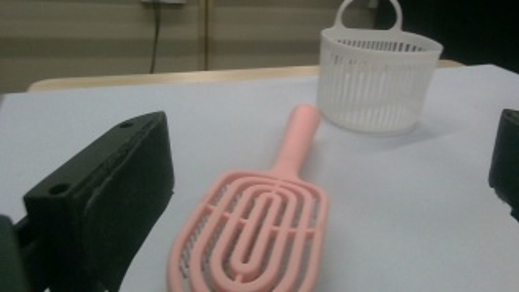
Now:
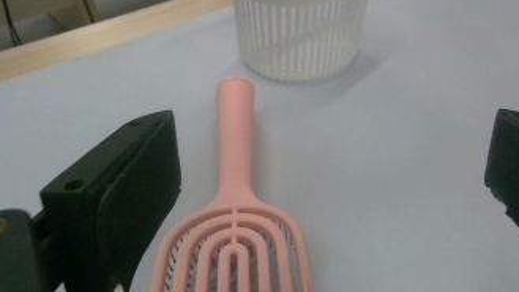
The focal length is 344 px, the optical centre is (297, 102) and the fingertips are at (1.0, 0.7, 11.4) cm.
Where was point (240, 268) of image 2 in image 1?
[272, 206]
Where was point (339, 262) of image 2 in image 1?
[356, 253]
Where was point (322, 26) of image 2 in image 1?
[389, 96]
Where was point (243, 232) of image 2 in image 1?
[283, 191]
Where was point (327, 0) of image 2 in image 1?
[392, 63]
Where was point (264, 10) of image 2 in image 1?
[340, 62]
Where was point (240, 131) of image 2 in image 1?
[301, 138]
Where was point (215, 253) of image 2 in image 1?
[255, 195]
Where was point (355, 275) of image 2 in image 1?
[367, 266]
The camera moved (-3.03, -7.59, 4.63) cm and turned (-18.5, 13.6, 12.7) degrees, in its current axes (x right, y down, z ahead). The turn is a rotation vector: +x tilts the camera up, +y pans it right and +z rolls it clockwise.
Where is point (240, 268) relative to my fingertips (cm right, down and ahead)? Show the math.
In image 1: (272, 206)
Lens distortion: small
Corrected for the turn = (272, 206) rotated by (18.5, -13.6, -12.7) degrees = (202, 106)
Disparity in y = 106 − 268 = -162 px
Pixels from centre = 106 − 102 = 4 px
Depth = (focal length × move down − pixels from centre × move ahead) / disparity = (344 × (-7.59) − 4 × 4.63) / (-162) = (-2610.96 − 18.52) / (-162) = -2629.48 / (-162) = 16.2 cm
Right of the camera = (x − centre x) × depth / focal length = (240 − 297) × 16.2 / 344 = -2.7 cm
Down from the camera = (y − centre y) × depth / focal length = (268 − 102) × 16.2 / 344 = 7.8 cm
From the fingertips = (right, down, depth) − fingertips = (-2.7, 7.8, 16.2) − (1.0, 0.7, 11.4) = (-3.7, 7.1, 4.8) cm
Would closing now pinch that exact spot? no
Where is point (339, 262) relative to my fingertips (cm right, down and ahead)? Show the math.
In image 1: (356, 253)
Lens distortion: small
Corrected for the turn = (356, 253) rotated by (18.5, -13.6, -12.7) degrees = (289, 126)
Disparity in y = 126 − 262 = -136 px
Pixels from centre = 126 − 102 = 24 px
Depth = (focal length × move down − pixels from centre × move ahead) / disparity = (344 × (-7.59) − 24 × 4.63) / (-136) = (-2610.96 − 111.12) / (-136) = -2722.08 / (-136) = 20.0 cm
Right of the camera = (x − centre x) × depth / focal length = (339 − 297) × 20.0 / 344 = 2.4 cm
Down from the camera = (y − centre y) × depth / focal length = (262 − 102) × 20.0 / 344 = 9.3 cm
From the fingertips = (right, down, depth) − fingertips = (2.4, 9.3, 20.0) − (1.0, 0.7, 11.4) = (1.4, 8.6, 8.6) cm
Would closing now pinch that exact spot? no
